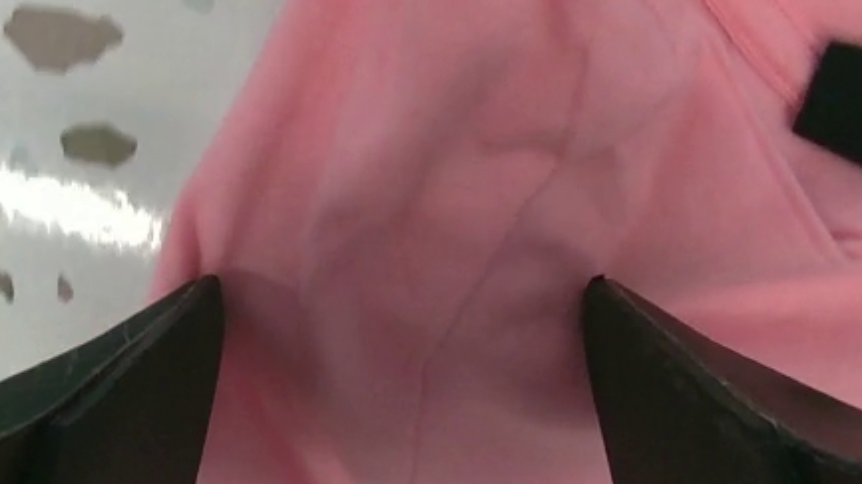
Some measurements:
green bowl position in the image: No green bowl visible
dark neck label in frame: True
